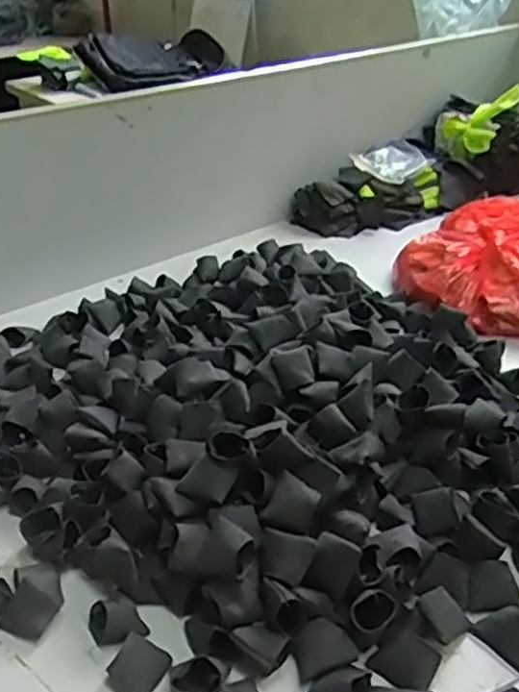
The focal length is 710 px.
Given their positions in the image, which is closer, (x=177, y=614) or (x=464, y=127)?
(x=177, y=614)

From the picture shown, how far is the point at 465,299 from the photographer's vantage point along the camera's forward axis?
933mm

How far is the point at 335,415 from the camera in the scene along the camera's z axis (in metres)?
0.645

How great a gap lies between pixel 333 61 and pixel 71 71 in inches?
40.81

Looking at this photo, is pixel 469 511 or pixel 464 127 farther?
pixel 464 127

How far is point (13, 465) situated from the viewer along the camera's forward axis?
0.638m

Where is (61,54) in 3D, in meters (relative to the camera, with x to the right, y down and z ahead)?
(-0.533, -0.785, 1.933)

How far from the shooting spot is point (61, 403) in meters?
0.707

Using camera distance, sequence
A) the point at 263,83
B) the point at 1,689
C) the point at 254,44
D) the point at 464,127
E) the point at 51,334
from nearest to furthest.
the point at 1,689, the point at 51,334, the point at 263,83, the point at 464,127, the point at 254,44

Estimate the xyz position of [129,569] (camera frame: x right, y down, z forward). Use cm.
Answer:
(-10.1, 17.4, 54.3)

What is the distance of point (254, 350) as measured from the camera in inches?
28.60

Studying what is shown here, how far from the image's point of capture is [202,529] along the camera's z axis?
54.6cm

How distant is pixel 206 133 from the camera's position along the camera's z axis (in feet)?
3.690

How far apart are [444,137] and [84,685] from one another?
43.11 inches

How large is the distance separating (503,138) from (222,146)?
18.29 inches

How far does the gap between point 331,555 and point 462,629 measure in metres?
0.113

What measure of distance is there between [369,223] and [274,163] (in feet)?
0.596

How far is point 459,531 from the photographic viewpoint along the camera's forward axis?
0.599 m

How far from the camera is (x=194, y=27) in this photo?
6.892 feet

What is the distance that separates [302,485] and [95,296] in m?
0.477

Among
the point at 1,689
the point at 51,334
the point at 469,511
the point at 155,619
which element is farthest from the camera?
the point at 51,334

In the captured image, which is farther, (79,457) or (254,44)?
(254,44)

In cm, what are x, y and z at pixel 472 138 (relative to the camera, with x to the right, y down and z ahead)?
(35.5, -34.6, 123.3)
